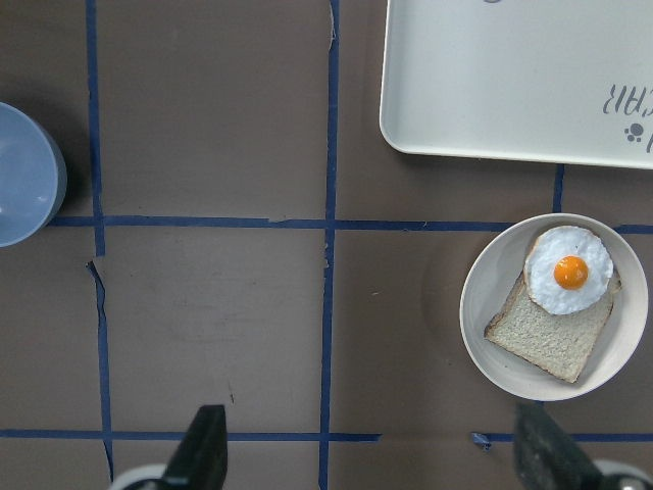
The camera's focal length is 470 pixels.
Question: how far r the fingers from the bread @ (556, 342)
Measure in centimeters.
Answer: 41 cm.

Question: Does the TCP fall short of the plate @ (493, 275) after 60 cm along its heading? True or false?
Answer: False.

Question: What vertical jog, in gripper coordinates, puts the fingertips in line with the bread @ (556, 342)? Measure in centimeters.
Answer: 8 cm down.

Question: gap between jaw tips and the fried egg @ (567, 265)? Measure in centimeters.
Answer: 39 cm.

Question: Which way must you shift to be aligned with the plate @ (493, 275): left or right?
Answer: Right.

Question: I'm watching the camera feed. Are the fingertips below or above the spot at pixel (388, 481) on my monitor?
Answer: Above.

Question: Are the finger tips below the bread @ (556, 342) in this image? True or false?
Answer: True.

